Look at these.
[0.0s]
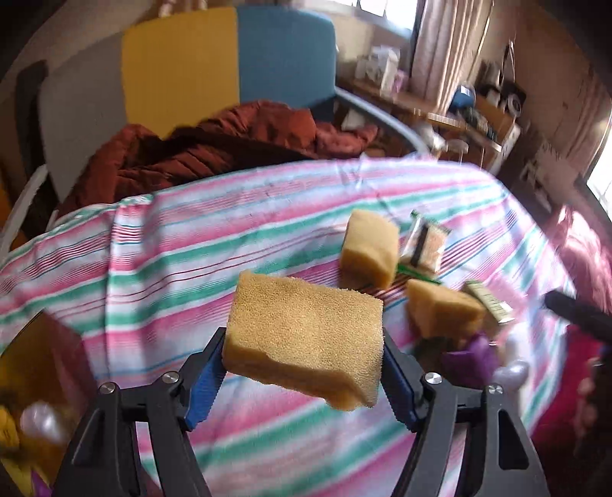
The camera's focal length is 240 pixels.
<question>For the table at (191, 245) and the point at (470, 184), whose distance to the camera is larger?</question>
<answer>The point at (470, 184)</answer>
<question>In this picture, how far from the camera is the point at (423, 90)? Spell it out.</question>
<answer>Ninety-eight centimetres</answer>
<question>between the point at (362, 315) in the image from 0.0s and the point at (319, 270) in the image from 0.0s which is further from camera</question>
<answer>The point at (319, 270) in the image from 0.0s</answer>
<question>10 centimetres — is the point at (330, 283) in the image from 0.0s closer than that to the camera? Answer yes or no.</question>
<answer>No</answer>
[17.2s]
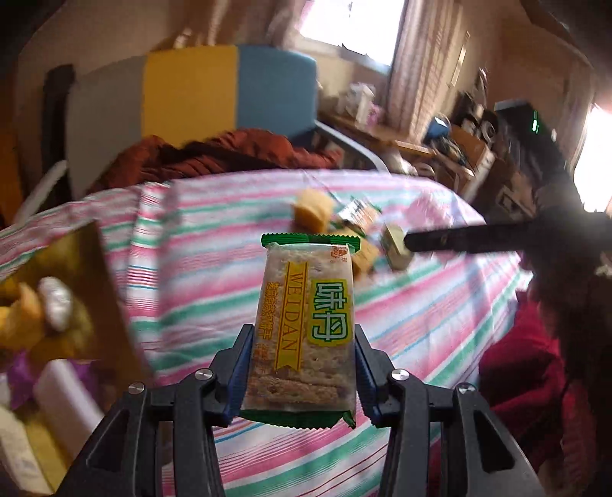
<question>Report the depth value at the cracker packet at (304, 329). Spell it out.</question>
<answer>Ten centimetres</answer>
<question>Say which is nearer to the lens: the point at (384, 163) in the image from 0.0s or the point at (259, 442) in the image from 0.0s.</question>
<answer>The point at (259, 442) in the image from 0.0s</answer>
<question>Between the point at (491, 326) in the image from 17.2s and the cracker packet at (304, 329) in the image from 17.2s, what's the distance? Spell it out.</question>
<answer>Thirty-five centimetres</answer>
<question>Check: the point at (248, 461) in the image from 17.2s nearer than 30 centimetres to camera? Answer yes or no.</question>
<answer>Yes</answer>
